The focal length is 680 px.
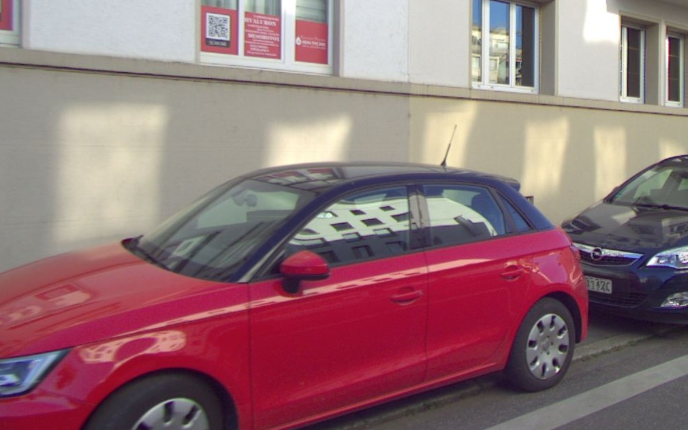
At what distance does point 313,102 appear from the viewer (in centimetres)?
794

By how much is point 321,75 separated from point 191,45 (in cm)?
151

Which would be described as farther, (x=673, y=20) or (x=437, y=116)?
(x=673, y=20)

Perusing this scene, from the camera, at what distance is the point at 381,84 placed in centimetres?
837

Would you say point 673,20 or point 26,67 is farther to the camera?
point 673,20

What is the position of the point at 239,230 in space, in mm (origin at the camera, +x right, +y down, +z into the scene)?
(-528, 73, 3617)

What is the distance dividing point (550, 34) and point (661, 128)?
11.0 ft

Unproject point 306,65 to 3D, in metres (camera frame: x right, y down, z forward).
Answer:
(-0.44, -1.74, 8.14)

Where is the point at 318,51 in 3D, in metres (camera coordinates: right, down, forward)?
(-0.31, -1.92, 8.23)

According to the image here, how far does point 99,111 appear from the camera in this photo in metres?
6.73

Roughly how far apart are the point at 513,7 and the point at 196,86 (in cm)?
745

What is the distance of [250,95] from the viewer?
751cm

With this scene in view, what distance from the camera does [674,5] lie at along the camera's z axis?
12.0 meters

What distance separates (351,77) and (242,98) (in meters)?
1.41

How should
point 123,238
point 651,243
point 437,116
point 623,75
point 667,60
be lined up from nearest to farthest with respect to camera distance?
point 123,238 < point 651,243 < point 437,116 < point 623,75 < point 667,60

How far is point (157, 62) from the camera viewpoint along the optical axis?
6.90m

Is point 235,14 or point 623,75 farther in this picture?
point 623,75

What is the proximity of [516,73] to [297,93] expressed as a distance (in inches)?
247

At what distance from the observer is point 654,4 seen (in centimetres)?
1162

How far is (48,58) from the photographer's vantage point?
6.41 m

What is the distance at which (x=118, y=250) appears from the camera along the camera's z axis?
423 cm

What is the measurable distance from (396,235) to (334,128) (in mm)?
3127

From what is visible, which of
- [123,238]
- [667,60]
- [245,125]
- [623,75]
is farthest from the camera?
[667,60]
